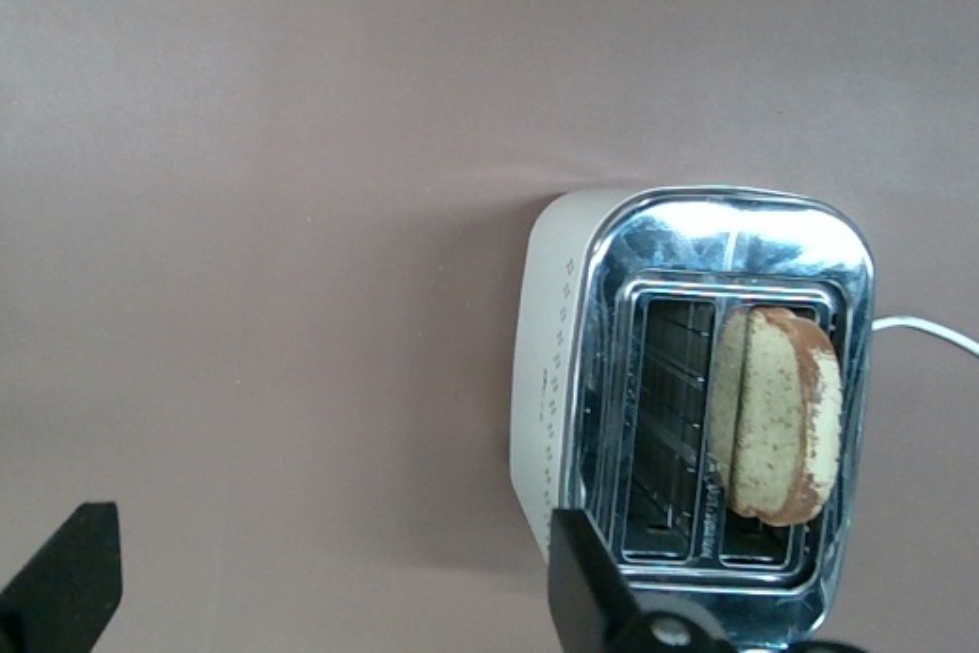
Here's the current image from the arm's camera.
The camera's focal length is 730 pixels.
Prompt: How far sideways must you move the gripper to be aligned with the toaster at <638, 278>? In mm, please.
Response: 137 mm right, more or less.

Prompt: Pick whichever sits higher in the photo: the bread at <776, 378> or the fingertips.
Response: In the photo, the bread at <776, 378> appears higher than the fingertips.

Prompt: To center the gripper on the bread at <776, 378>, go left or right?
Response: It's right for the bread at <776, 378>.

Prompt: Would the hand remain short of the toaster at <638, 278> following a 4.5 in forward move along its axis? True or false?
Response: True

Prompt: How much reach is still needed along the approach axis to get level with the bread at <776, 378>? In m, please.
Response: 0.183 m.

